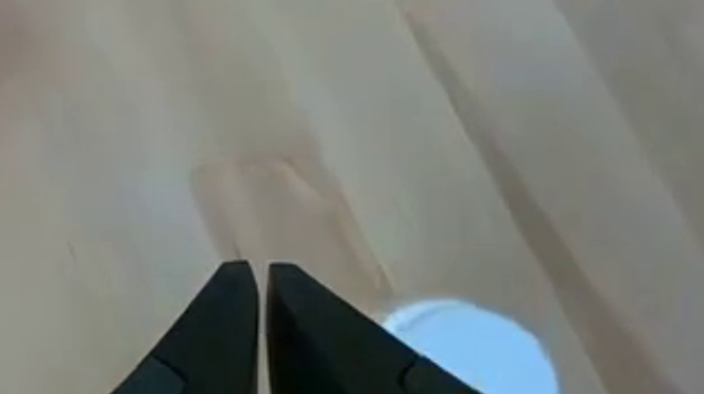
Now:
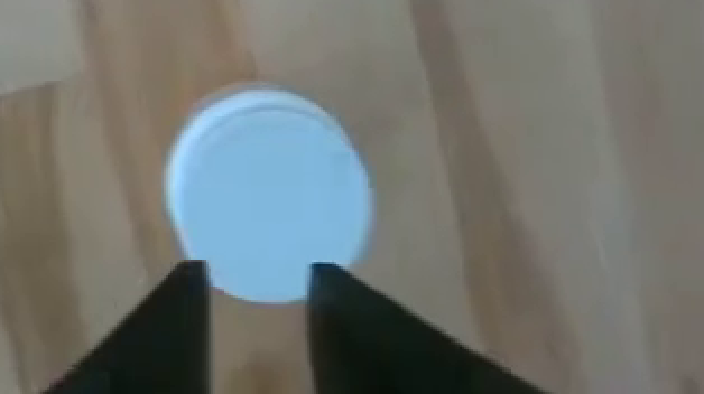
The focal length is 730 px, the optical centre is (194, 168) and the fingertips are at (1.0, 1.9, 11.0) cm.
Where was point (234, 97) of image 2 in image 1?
[391, 315]
